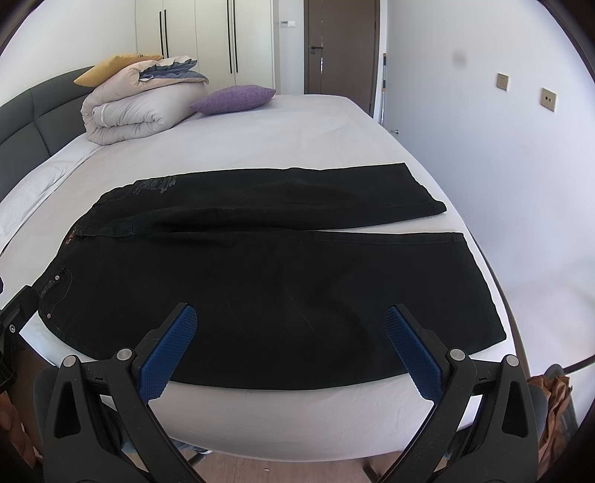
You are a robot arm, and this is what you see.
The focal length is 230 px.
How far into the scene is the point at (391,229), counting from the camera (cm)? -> It's 29.9 cm away.
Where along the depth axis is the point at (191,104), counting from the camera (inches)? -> Approximately 40.7 in.
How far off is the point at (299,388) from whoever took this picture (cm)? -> About 16.4 cm.
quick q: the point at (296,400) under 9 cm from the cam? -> No
